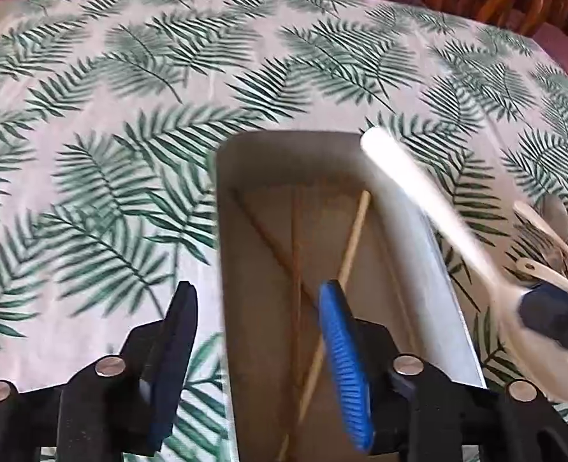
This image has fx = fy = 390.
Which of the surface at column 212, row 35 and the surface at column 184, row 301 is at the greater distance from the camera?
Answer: the surface at column 212, row 35
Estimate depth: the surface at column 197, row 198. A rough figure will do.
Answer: roughly 11 inches
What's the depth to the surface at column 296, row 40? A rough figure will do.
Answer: roughly 17 inches
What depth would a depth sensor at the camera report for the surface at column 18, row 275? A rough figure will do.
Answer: roughly 8 inches
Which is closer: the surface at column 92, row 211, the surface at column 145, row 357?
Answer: the surface at column 145, row 357
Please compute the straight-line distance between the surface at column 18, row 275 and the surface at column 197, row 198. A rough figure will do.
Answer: roughly 5 inches
